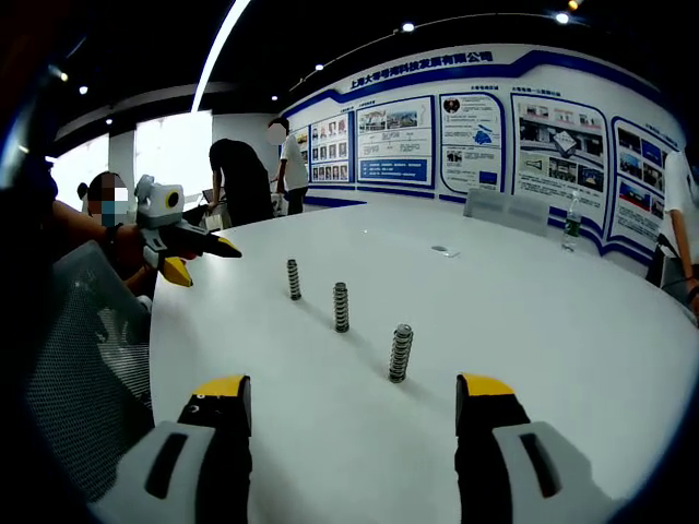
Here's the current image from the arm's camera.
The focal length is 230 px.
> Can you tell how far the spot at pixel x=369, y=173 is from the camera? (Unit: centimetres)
about 267.9 centimetres
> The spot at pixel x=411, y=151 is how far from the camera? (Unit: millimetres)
about 2157 millimetres
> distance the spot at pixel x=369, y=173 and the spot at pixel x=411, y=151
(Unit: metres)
about 0.665 metres
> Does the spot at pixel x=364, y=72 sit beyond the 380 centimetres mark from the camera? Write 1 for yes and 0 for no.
0
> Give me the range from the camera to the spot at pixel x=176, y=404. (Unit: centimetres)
about 14.0 centimetres
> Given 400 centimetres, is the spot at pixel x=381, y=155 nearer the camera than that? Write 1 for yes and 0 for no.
1
